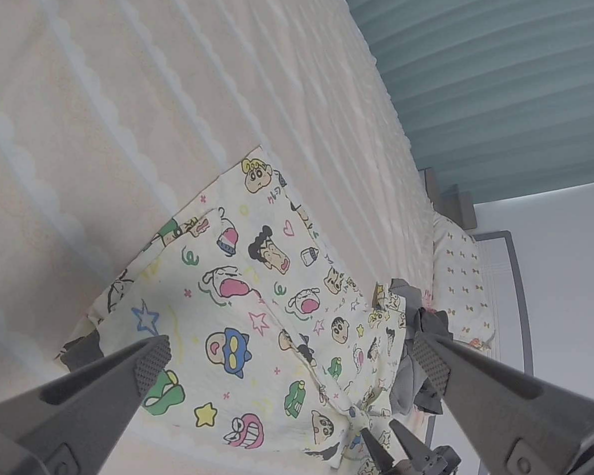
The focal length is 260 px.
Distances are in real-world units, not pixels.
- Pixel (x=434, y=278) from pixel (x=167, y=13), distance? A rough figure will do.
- 1.25m
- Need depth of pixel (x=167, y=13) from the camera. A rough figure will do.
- 0.20m
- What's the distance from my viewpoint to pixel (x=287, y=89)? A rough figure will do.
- 0.37m
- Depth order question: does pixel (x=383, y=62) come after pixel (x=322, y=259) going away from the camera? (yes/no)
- yes
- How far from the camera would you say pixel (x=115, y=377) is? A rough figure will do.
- 0.06m
